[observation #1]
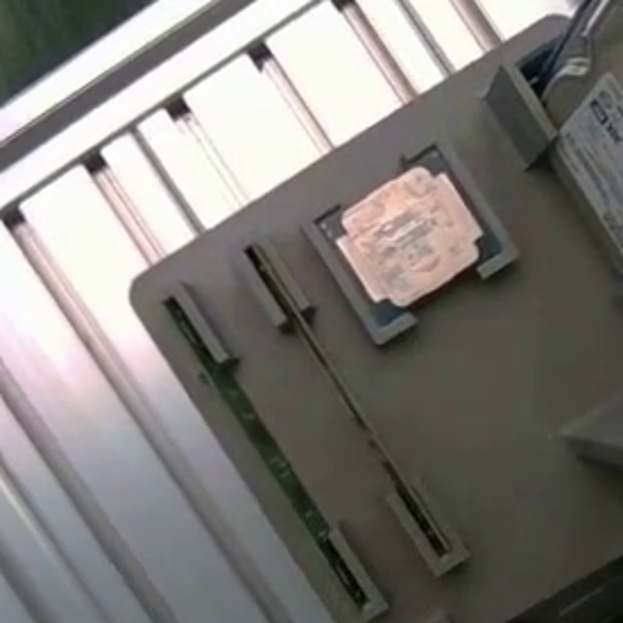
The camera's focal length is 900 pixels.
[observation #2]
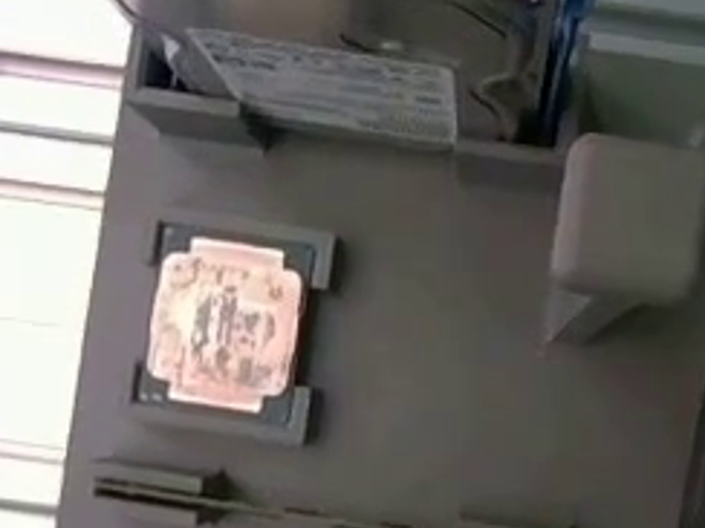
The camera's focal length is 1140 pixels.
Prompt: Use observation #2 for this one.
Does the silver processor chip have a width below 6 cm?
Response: Yes.

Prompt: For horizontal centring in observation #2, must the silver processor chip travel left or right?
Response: Right.

